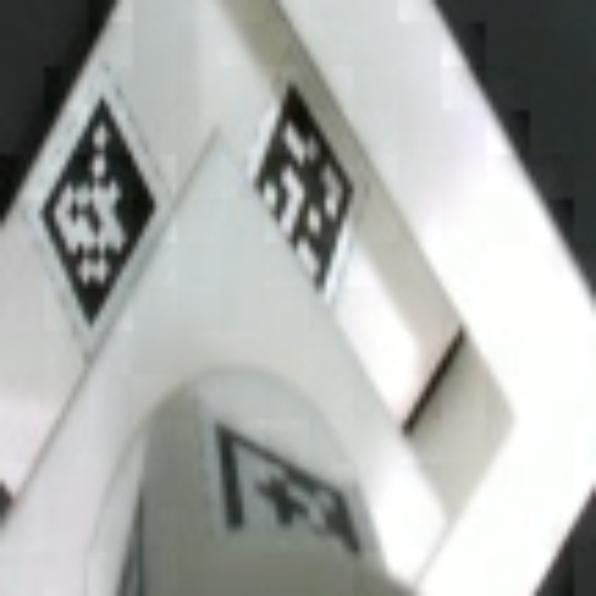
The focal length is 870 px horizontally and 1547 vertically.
**Farther one, the point at (400, 30) or the point at (400, 378)?**
point at (400, 378)

**I'd like the distance from the camera to the point at (527, 278). Measure in inches.**
7.4

**Compare the depth of the point at (383, 411) and the point at (488, 19). Which is farther?**
point at (488, 19)

**Tell me the distance from the viewpoint to the point at (488, 240). Measure in inches.**
7.2

**So how far away from us is the point at (162, 102) in this picture (inches)?**
7.0

**If you stretched a string from the point at (527, 278) straight to the point at (162, 102), how long would it be (inches)?**
3.1

**The point at (400, 30) from the point at (400, 378), distance (inches)?**
2.1

